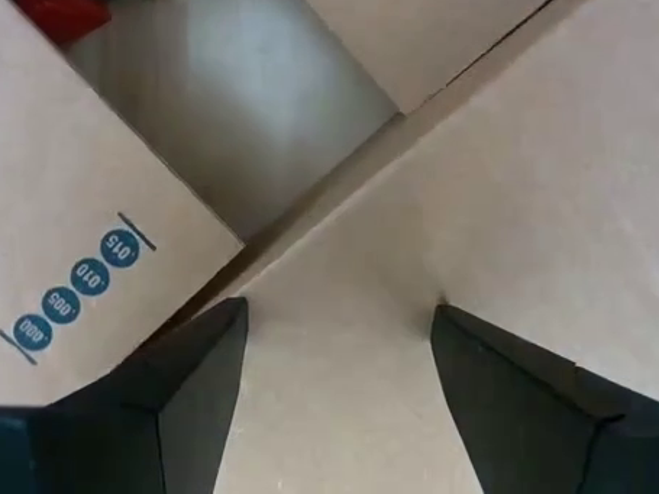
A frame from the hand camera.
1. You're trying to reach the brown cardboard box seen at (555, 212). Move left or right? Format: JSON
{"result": "right"}
